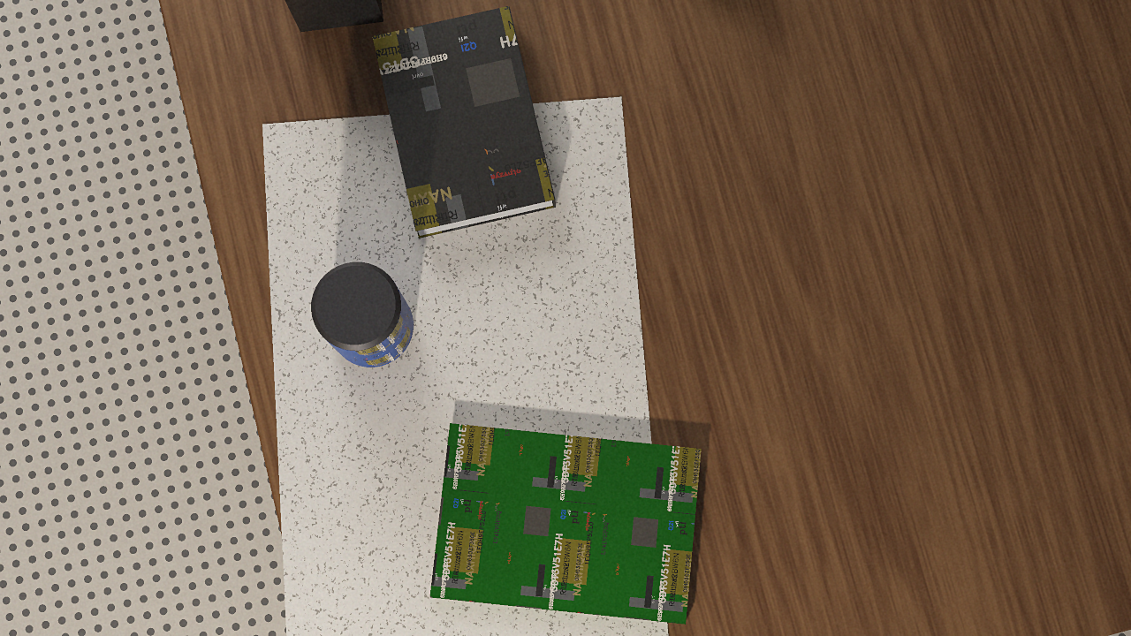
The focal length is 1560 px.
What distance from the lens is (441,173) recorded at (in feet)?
4.508

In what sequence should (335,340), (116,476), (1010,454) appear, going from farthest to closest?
(116,476) → (1010,454) → (335,340)

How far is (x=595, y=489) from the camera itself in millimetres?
1345

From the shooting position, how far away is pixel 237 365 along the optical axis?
6.641 feet

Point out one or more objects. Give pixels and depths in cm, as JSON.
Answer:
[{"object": "book", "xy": [464, 122], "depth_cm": 138.2}]

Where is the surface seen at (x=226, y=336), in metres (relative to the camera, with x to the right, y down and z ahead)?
(-0.442, 0.024, 2.031)

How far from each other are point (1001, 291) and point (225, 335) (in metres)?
1.053

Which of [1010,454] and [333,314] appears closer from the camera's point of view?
[333,314]

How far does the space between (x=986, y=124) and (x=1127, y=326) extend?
0.718 feet

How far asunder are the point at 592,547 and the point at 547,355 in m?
0.173

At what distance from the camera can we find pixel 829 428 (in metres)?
1.366

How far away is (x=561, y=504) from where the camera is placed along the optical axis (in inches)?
52.87

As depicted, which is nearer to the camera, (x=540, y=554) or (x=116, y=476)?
(x=540, y=554)

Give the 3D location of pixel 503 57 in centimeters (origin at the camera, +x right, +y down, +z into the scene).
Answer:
(-5.6, -23.2, 139.2)

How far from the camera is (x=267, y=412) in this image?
4.496ft

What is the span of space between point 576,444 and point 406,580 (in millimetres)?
188

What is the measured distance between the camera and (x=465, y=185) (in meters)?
1.372

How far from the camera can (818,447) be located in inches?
53.66
